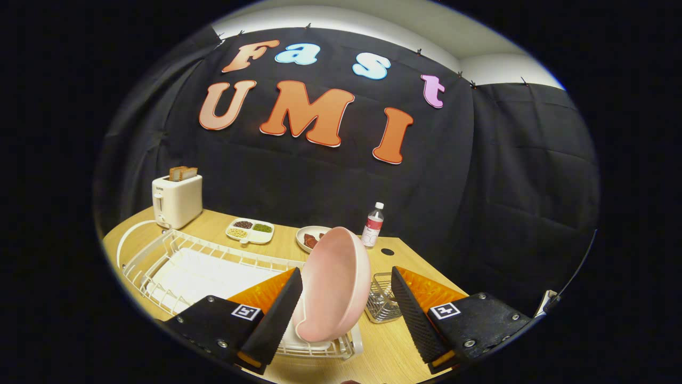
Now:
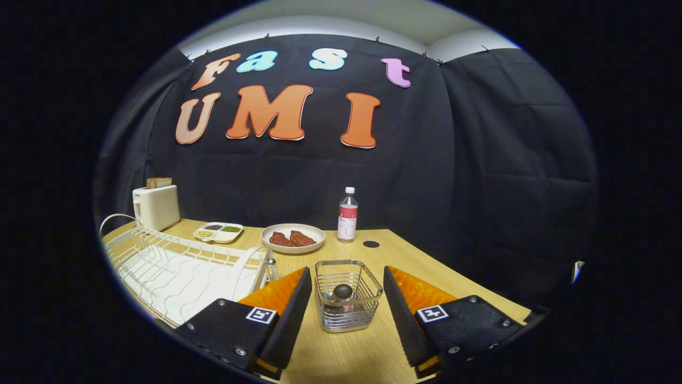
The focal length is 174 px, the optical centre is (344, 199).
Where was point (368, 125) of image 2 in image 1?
[399, 142]
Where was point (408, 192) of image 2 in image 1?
[420, 207]
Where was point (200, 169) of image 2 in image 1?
[226, 160]
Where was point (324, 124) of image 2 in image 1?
[359, 134]
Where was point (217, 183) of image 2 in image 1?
[244, 177]
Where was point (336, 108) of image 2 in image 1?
[373, 119]
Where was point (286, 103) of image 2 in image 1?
[327, 107]
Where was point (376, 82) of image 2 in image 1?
[413, 99]
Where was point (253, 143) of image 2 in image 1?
[288, 142]
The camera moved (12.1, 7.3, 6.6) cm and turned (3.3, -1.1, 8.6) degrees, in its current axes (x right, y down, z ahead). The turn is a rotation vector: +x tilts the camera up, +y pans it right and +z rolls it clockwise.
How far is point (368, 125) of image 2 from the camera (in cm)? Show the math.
Match in image 1: (399, 142)
Lens distortion: too large to triangulate
Depth: about 70.5 cm
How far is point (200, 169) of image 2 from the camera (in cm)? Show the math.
Match in image 1: (226, 160)
Lens distortion: too large to triangulate
Depth: about 57.4 cm
